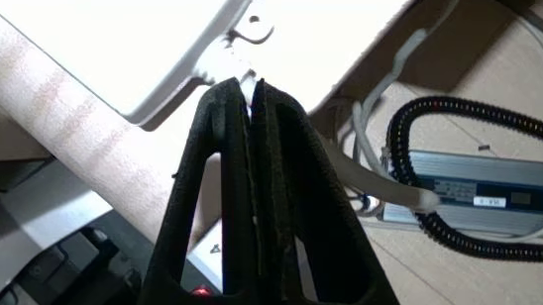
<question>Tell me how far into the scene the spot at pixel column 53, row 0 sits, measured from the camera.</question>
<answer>Roughly 16.0 centimetres</answer>
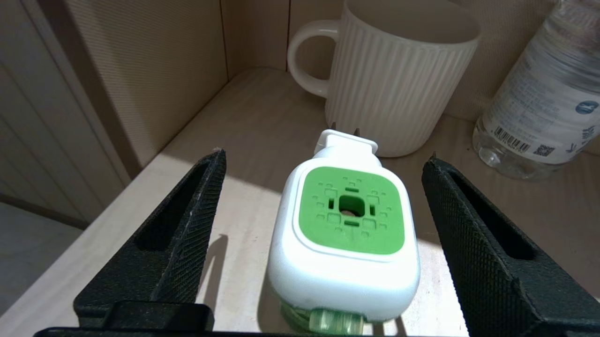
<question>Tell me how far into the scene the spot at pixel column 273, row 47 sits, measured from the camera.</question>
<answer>Roughly 31.2 centimetres</answer>
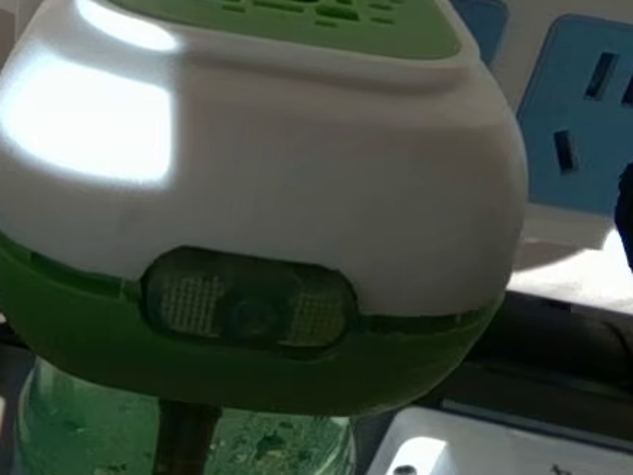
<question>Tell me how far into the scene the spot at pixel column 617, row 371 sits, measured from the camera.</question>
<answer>Roughly 53.7 centimetres</answer>
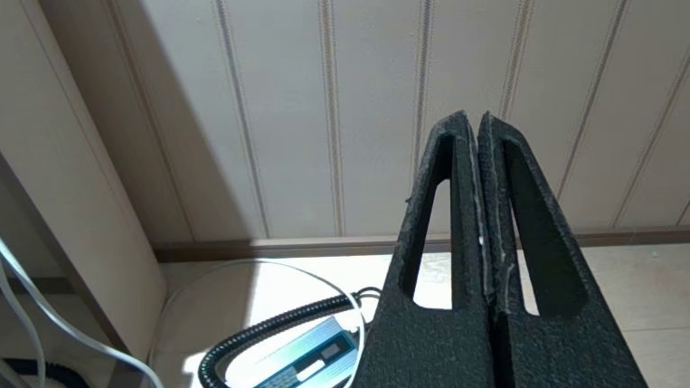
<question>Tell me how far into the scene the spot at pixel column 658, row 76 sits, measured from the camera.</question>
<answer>Roughly 65.0 centimetres</answer>
